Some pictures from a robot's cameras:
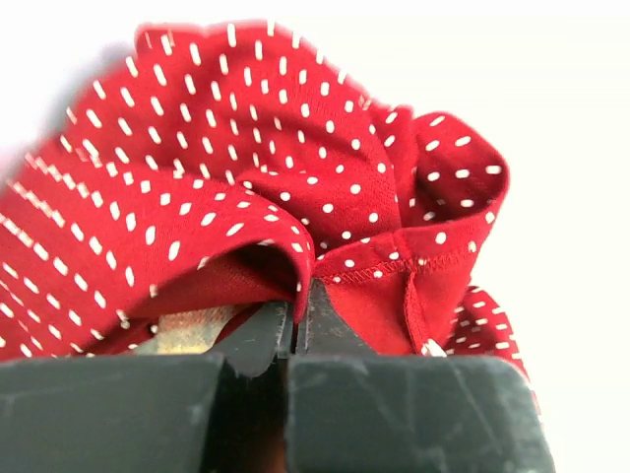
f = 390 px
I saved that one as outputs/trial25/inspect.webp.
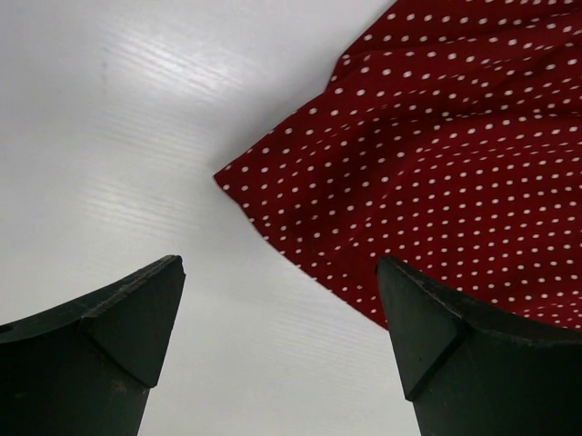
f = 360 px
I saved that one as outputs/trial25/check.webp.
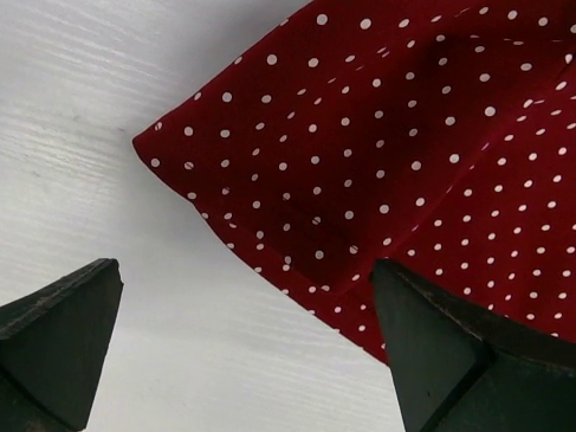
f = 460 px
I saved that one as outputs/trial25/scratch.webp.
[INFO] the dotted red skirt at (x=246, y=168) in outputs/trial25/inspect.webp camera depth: 167 millimeters
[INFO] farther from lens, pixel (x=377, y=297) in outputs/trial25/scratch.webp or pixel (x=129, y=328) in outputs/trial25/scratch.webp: pixel (x=129, y=328) in outputs/trial25/scratch.webp
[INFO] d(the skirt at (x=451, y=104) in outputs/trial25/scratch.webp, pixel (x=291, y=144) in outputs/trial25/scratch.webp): 59 millimeters
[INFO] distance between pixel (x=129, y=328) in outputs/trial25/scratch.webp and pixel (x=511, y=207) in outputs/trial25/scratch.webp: 177 millimeters
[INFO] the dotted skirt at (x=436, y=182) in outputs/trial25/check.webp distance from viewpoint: 260 millimeters
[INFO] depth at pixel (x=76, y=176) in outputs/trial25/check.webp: 232 millimeters
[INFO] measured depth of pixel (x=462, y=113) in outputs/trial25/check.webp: 245 millimeters
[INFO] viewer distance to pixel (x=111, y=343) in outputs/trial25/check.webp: 91 millimeters
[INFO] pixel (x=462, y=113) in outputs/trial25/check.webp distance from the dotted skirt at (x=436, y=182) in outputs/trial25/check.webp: 50 millimeters
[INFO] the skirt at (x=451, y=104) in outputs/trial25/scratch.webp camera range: 169 millimeters
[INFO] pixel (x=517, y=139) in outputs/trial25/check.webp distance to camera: 241 millimeters
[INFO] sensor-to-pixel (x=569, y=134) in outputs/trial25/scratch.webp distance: 191 millimeters
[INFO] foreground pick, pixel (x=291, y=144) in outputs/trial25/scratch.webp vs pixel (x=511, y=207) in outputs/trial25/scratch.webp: pixel (x=291, y=144) in outputs/trial25/scratch.webp
